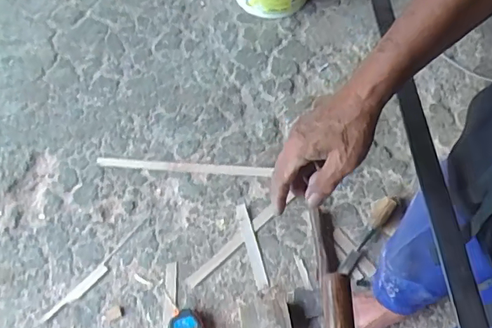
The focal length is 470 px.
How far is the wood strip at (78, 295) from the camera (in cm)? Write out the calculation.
Endpoints: (42, 323), (106, 265)
Physical size ≈ 22.3 cm
Size in pixels = sqrt((106 - 42)^2 + (323 - 265)^2) = 86 px
Depth = focal length * physical size / size in pixels = 470 * 22.3 / 86 = 121.9 cm
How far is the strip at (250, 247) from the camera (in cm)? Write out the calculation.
Endpoints: (240, 204), (264, 289)
Physical size ≈ 23.8 cm
Size in pixels = sqrt((264 - 240)^2 + (289 - 204)^2) = 88 px
Depth = focal length * physical size / size in pixels = 470 * 23.8 / 88 = 127.1 cm
